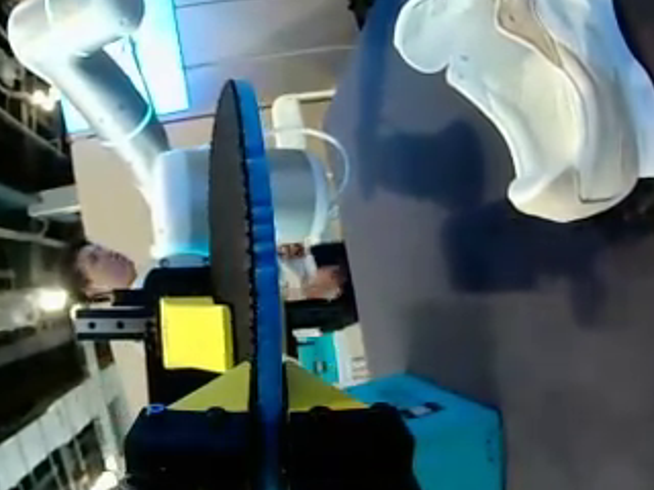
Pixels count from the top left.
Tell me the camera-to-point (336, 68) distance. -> Around 2.38 m.
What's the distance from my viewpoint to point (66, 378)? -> Around 5.51 m.
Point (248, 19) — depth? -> Around 2.35 m.
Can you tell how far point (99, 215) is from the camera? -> Around 2.14 m.
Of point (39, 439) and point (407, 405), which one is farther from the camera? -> Point (39, 439).
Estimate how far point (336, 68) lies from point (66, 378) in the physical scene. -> Around 5.95 m.
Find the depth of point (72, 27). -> Around 0.42 m.
